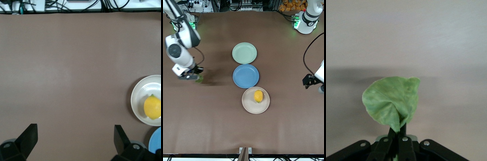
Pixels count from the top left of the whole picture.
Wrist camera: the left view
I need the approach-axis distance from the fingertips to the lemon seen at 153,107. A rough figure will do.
30 cm

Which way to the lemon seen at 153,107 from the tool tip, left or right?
right

